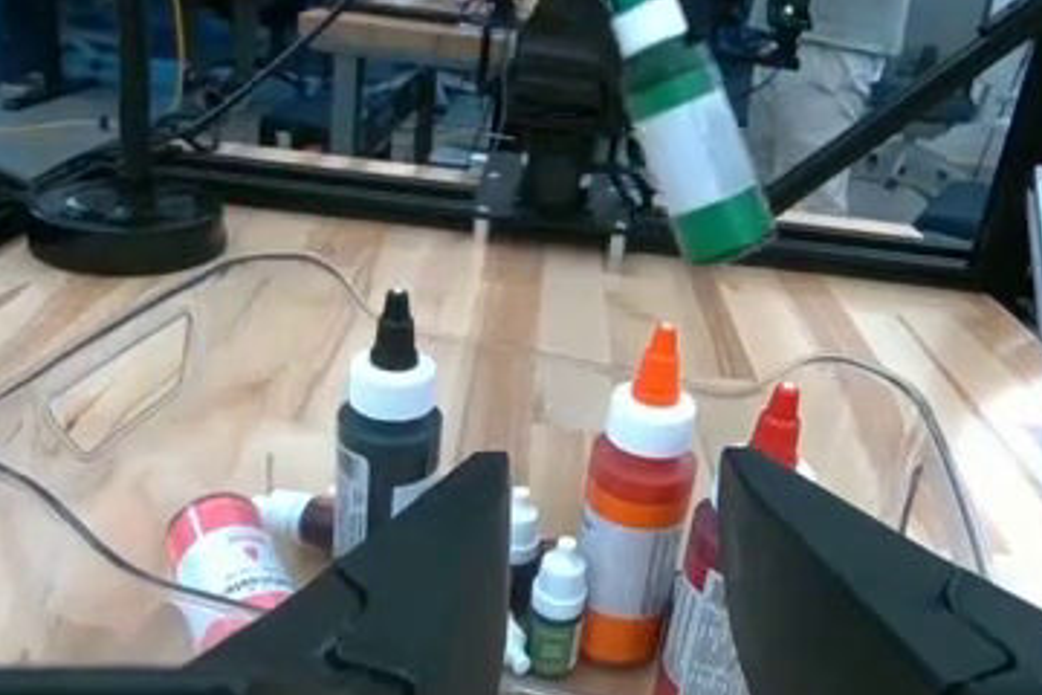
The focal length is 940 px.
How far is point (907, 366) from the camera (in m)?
0.621
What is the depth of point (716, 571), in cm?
27.7
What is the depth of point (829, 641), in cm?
7.5
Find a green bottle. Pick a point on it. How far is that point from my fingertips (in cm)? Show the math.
Where the fingertips would meet: pixel (624, 498), depth ≈ 11.0 cm
Green bottle: pixel (681, 79), depth ≈ 33.3 cm
Forward = object depth − fingertip depth = 33.3 − 11.0 = 22.3 cm
Right of the fingertips ≈ 4.1 cm
Down from the fingertips ≈ -10.9 cm
Distance = √(forward² + right² + down²) = √(22.3² + 4.1² + (-10.9)²) = 25.2 cm
